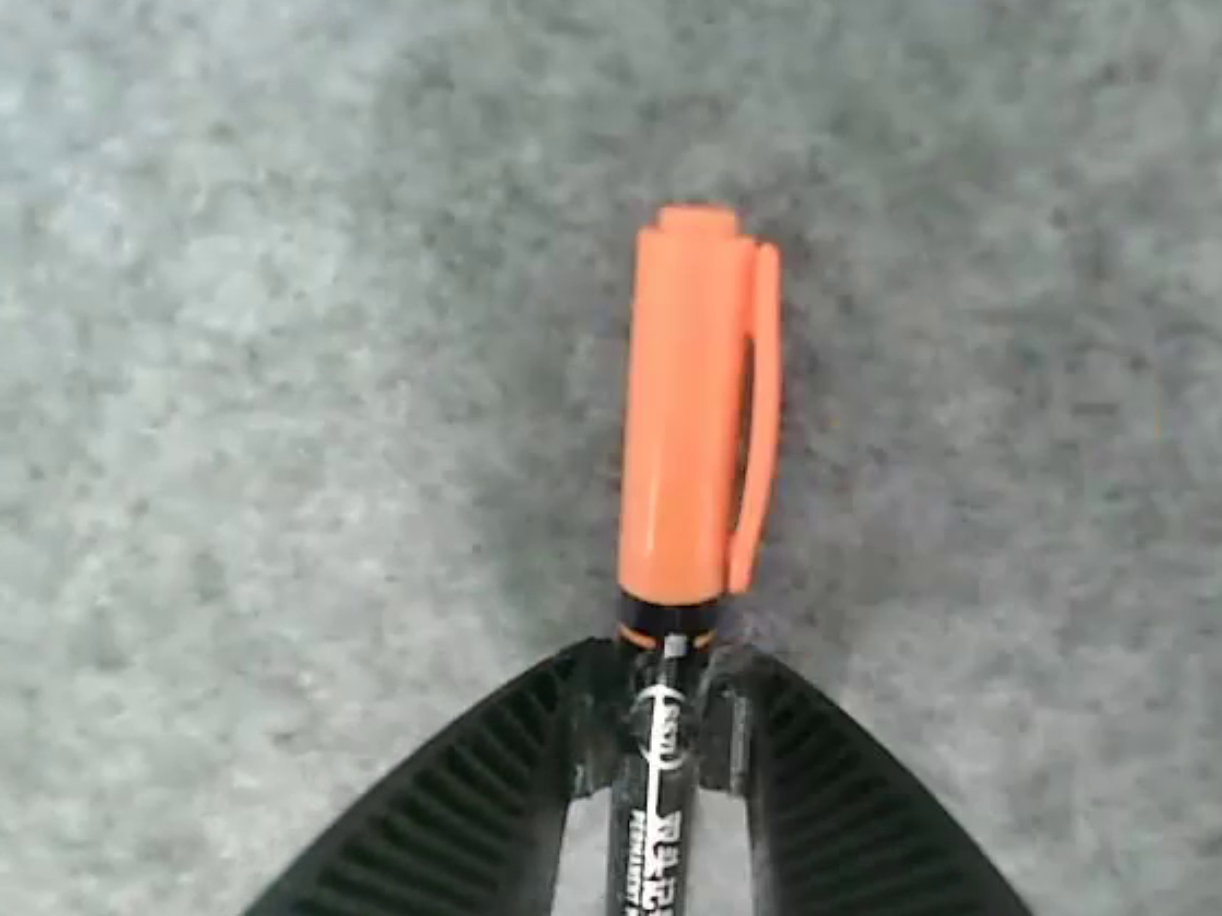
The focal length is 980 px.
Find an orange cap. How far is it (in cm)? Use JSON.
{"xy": [707, 278], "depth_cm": 9.6}
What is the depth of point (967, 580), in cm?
11.8
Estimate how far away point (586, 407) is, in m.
0.115
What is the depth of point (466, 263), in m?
0.112
